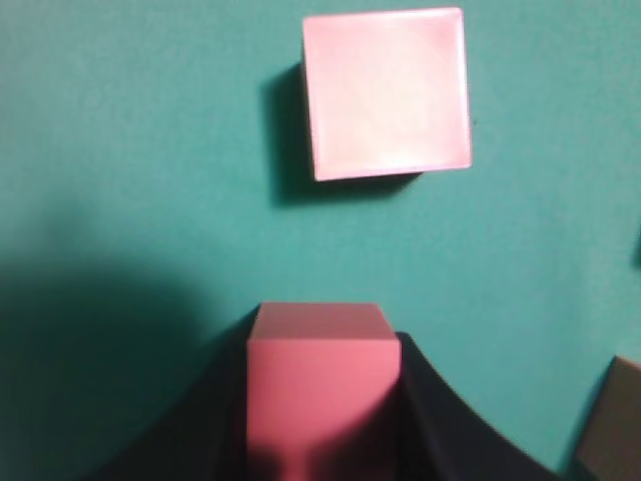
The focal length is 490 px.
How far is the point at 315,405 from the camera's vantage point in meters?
0.096

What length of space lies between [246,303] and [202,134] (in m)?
0.044

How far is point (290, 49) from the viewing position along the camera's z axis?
12.2 centimetres

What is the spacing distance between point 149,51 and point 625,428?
0.148 m

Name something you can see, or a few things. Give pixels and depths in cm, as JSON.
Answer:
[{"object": "held cube", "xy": [324, 387], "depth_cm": 9.6}]

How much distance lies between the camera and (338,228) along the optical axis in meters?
0.127

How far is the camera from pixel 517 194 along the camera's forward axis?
0.128 m

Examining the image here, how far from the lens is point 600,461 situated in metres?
0.125

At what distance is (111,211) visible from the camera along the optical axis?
12.4 cm

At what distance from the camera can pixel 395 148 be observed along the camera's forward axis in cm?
9.5

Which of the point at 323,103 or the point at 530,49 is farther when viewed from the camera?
the point at 530,49

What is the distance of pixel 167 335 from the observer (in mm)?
128

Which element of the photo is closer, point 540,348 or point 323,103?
point 323,103

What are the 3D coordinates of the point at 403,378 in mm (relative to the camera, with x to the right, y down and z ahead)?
(15, 30, 95)

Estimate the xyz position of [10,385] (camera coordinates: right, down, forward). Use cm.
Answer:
(-8.0, 4.2, 12.7)

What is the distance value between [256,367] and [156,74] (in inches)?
2.94

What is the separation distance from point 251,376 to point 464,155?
0.059m
